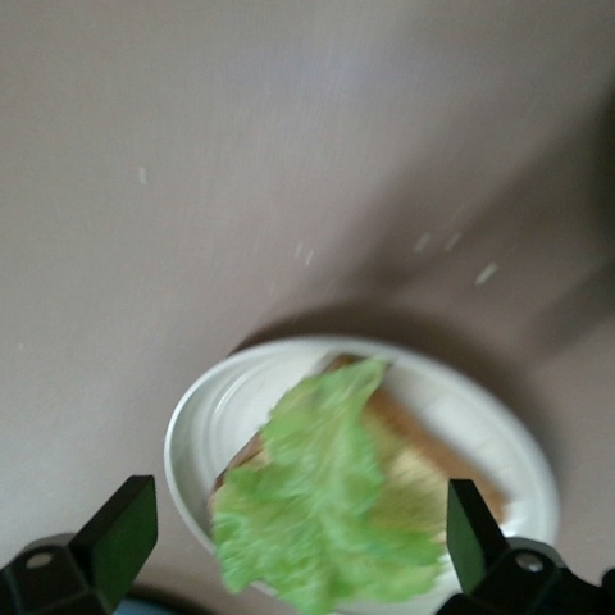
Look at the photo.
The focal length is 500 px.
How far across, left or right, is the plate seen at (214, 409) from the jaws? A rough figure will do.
Left by 6 cm.

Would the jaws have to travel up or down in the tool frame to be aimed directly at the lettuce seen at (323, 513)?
Down.

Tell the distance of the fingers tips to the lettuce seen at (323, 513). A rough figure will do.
10 cm.

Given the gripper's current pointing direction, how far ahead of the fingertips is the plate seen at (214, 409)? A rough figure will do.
10 cm.

